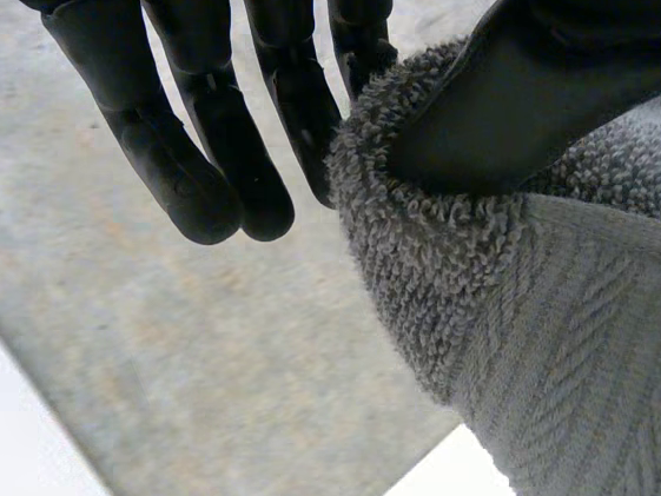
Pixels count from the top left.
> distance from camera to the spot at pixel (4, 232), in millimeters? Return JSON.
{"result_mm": 717}
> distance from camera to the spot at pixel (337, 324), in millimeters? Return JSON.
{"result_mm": 742}
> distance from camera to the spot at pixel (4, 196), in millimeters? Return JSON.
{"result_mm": 726}
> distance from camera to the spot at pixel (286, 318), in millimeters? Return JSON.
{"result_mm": 737}
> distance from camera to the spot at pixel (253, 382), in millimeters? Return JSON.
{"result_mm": 718}
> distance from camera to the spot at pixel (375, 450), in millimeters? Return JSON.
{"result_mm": 719}
